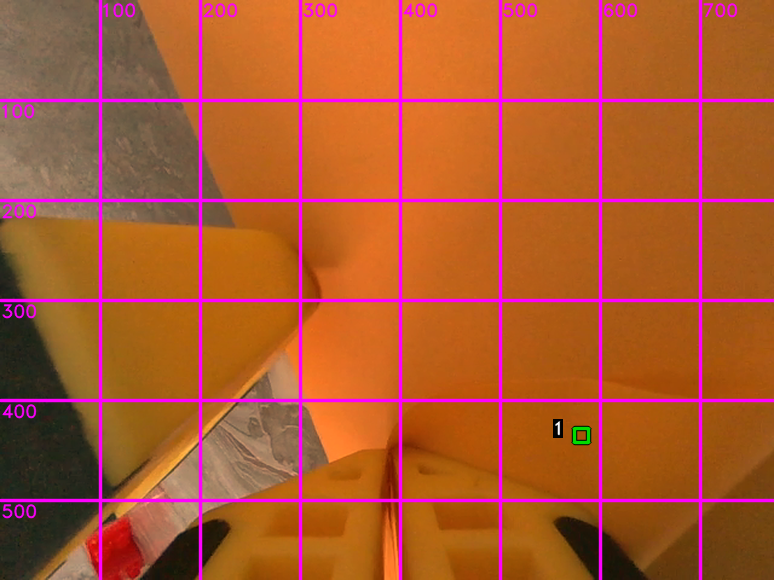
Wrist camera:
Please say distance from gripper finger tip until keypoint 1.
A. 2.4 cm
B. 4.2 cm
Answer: B. 4.2 cm
